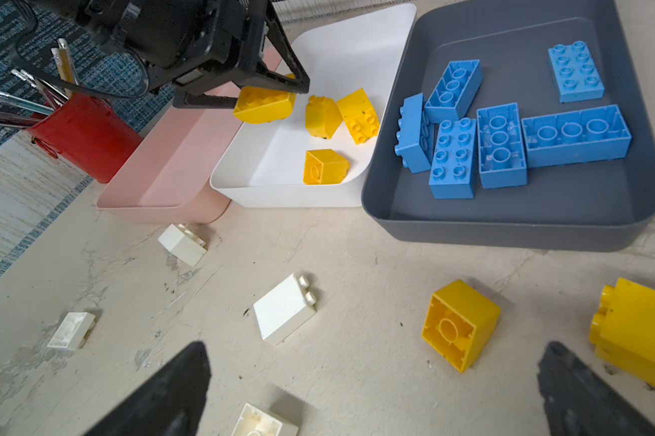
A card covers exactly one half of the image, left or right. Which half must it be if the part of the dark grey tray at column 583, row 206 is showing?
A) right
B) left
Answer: B)
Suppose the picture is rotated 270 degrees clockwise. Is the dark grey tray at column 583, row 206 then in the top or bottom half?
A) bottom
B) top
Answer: B)
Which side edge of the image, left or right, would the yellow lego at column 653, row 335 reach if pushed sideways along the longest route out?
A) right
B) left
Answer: B)
